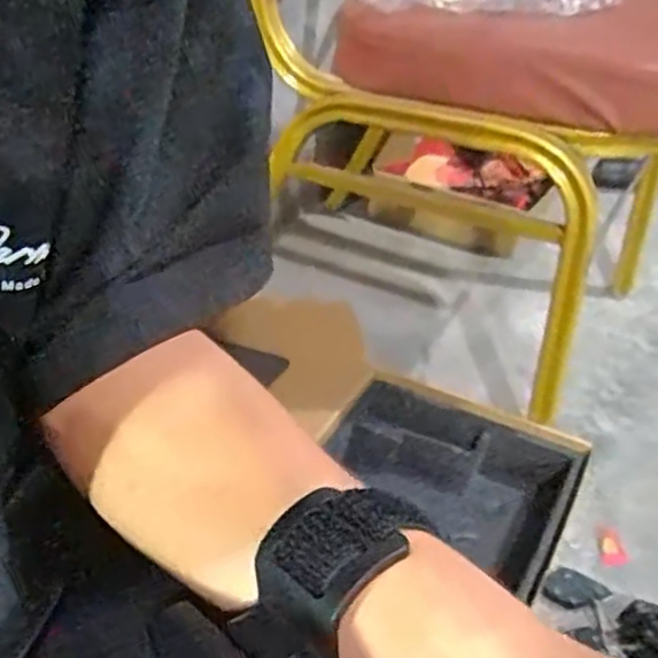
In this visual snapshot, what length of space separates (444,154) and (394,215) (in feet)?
0.79

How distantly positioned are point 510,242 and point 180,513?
47.47 inches

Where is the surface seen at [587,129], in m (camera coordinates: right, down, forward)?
(0.216, -0.168, 0.766)

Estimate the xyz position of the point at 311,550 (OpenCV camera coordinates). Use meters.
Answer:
(-0.006, 0.062, 0.210)

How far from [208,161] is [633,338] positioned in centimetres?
103.4

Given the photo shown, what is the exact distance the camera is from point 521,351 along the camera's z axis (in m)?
1.21

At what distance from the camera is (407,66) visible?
2.796 ft

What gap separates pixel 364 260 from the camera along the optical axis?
1.34 metres

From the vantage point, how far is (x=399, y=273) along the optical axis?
1325 millimetres

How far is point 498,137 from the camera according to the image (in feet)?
2.66

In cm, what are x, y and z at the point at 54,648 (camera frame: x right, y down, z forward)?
(-9.8, 11.4, 24.7)

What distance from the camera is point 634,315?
1250 millimetres

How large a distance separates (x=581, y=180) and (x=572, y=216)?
0.108ft

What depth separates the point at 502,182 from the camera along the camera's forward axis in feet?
5.33

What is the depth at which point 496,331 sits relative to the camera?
123.9 cm

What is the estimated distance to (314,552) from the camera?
0.686 feet
